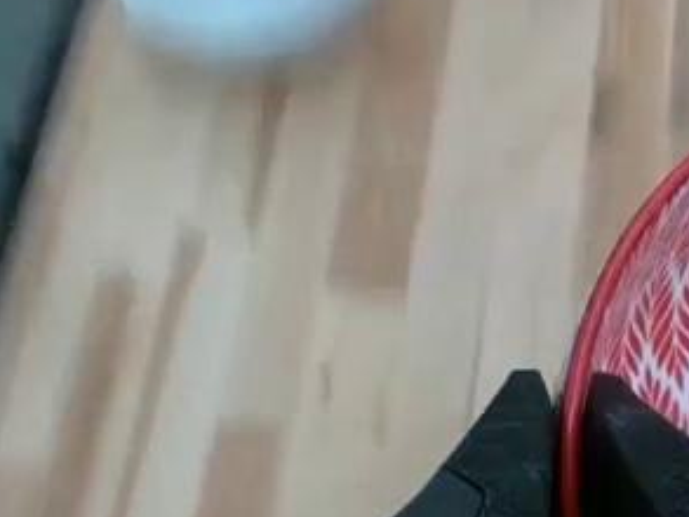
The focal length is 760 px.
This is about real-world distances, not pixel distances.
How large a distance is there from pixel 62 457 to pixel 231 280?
12.6 cm

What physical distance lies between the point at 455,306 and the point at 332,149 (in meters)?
0.120

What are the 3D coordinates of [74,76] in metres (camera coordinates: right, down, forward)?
(-0.163, -0.113, 0.514)

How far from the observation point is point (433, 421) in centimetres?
38.6

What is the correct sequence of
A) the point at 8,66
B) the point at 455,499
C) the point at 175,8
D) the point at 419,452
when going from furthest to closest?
the point at 8,66 > the point at 175,8 > the point at 419,452 > the point at 455,499

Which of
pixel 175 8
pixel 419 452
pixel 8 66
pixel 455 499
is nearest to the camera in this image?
pixel 455 499

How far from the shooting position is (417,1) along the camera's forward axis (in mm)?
470

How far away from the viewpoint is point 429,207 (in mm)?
424

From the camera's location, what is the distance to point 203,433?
41.7cm

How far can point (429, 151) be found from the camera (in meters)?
0.435

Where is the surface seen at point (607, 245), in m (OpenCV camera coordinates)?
(0.141, -0.007, 0.391)

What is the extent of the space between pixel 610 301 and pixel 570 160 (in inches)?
12.80

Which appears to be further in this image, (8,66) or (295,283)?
(8,66)

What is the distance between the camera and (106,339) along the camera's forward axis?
448 mm

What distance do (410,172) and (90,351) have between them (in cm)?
20.0

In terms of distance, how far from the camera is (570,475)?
89 mm

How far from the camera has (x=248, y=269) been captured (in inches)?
17.36

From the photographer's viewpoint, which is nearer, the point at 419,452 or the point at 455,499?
the point at 455,499

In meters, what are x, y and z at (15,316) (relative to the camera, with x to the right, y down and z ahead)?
(-0.179, 0.033, 0.465)

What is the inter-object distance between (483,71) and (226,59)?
0.519 feet

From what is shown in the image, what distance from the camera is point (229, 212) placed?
455mm

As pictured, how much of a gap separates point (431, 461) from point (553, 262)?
122 mm

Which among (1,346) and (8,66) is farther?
(8,66)
